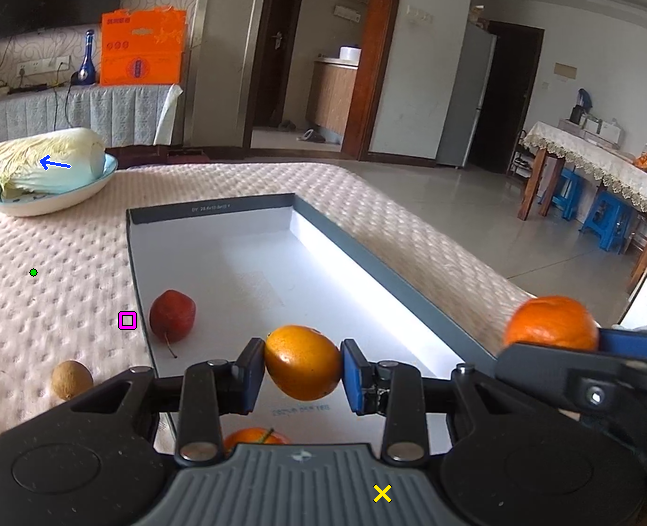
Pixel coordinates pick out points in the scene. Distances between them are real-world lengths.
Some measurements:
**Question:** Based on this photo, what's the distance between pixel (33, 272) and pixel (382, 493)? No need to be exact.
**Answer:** Around 32 centimetres

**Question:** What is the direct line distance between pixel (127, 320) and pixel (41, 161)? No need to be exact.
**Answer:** Around 27 centimetres

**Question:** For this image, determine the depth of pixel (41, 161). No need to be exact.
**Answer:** Around 30 centimetres

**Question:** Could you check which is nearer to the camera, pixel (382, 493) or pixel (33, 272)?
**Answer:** Pixel (382, 493)

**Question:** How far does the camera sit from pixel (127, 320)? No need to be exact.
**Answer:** Around 22 centimetres

